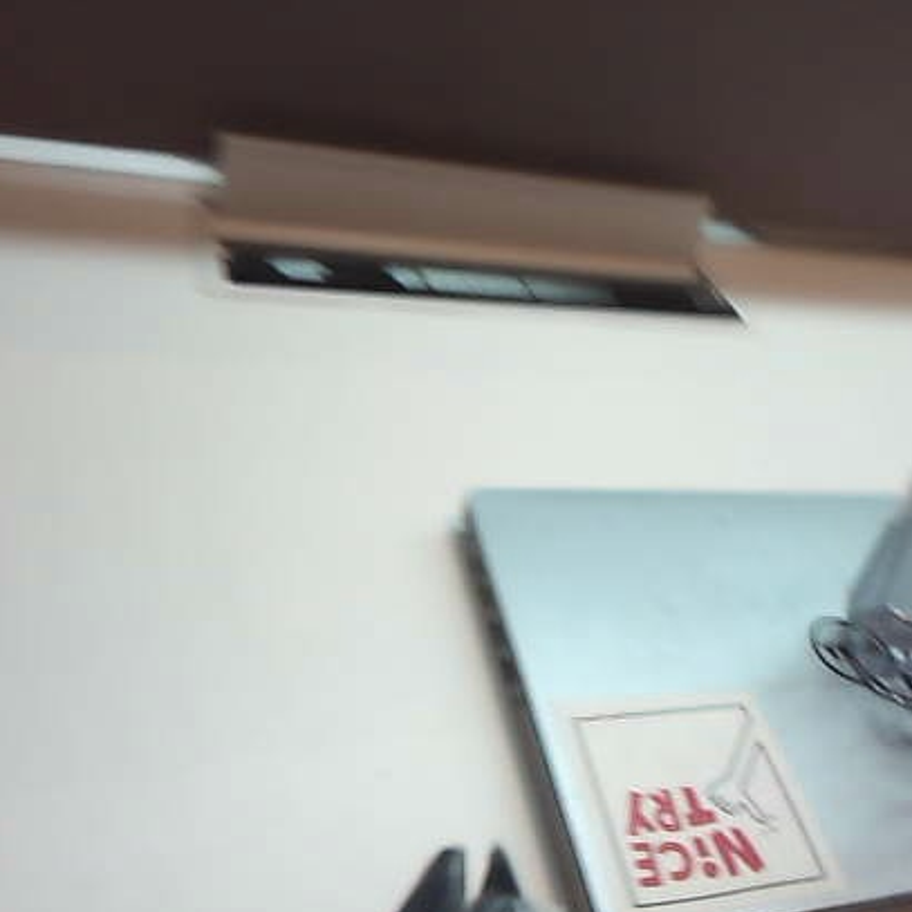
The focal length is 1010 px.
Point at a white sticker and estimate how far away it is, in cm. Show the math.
Pixel: (704, 812)
Opposite edges: (674, 703), (731, 892)
Span in pixels = √((731 − 674)² + (892 − 703)²) = 197 px
Real span ≈ 7.8 cm
Distance from the camera = focal length × real span ÷ span in pixels = 1010 × 7.8 ÷ 197 = 40.0 cm
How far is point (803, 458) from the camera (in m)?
0.63
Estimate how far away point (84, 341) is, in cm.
53.2
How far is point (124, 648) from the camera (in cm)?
38.8
